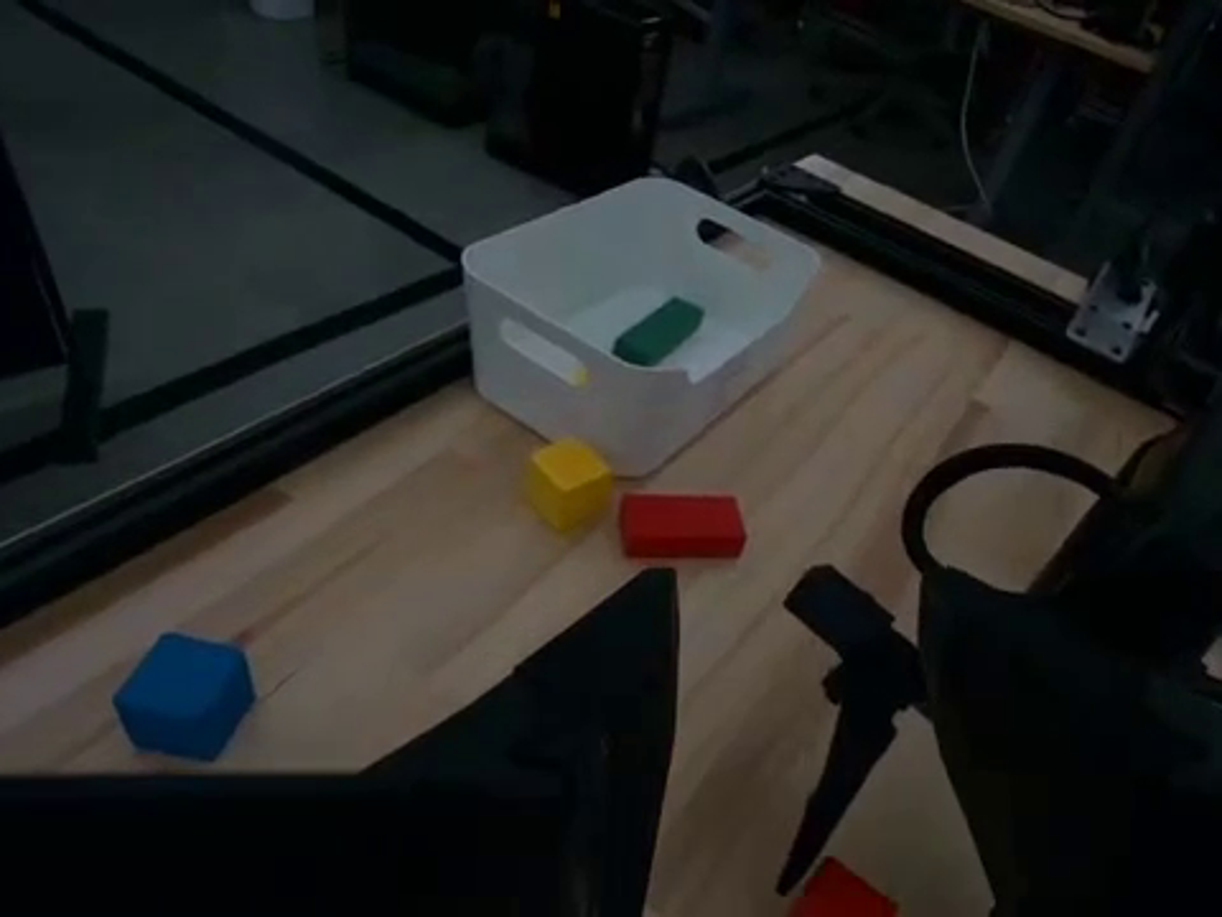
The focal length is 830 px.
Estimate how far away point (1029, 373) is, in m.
0.639
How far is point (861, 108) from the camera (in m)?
3.577
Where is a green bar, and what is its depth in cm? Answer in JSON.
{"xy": [658, 334], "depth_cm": 53.3}
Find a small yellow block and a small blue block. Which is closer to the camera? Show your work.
Small yellow block: pixel (566, 482), depth ~ 39.8 cm
Small blue block: pixel (182, 701), depth ~ 27.6 cm
Depths: 27.6 < 39.8
Closer: small blue block
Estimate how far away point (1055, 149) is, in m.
3.103
